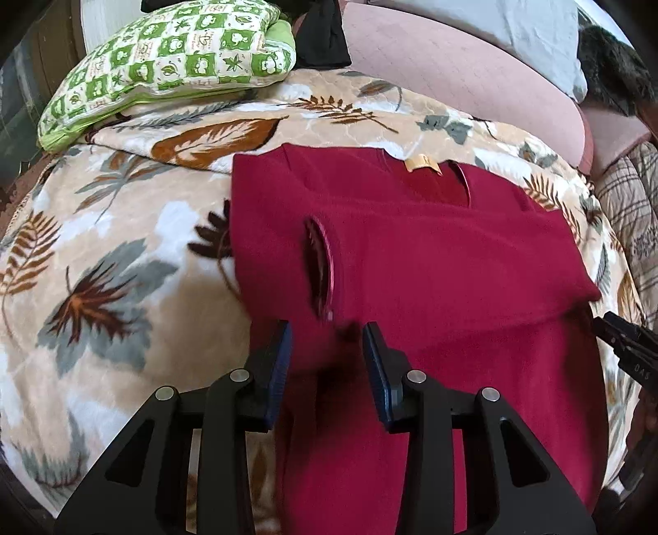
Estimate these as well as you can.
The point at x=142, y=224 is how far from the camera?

0.185 m

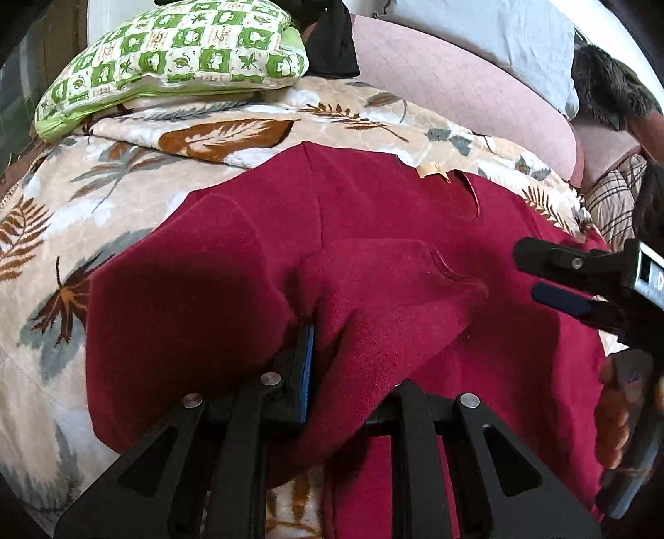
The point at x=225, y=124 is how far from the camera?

0.253 m

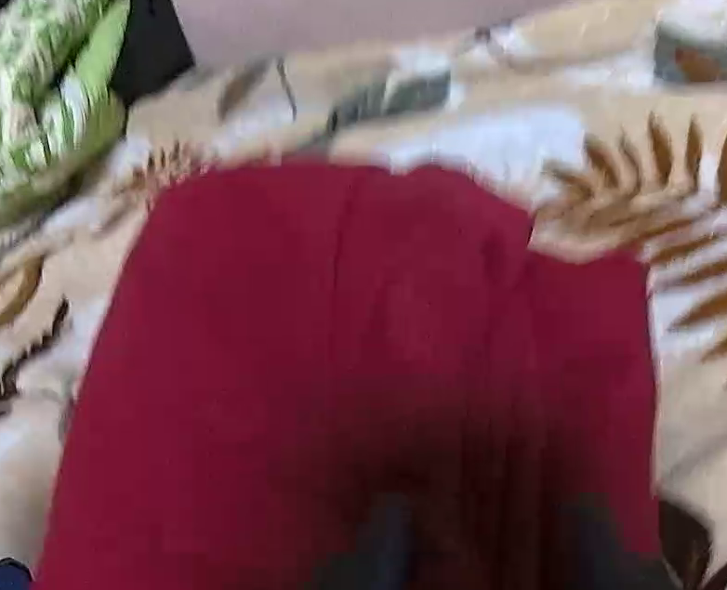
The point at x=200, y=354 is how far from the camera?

0.185 m

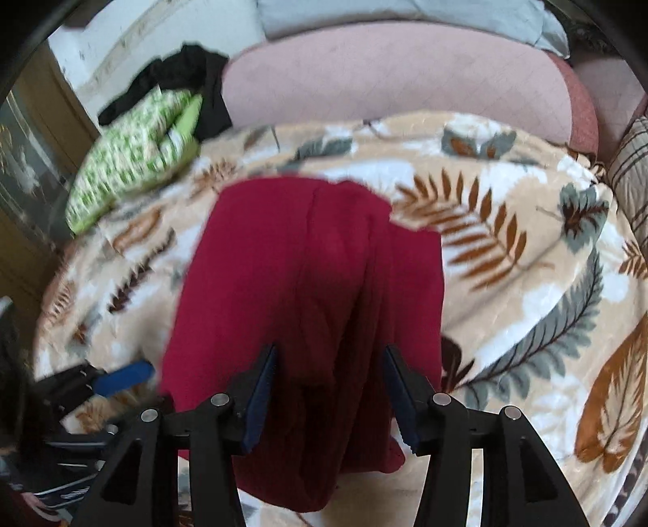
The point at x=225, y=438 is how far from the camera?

0.062 m

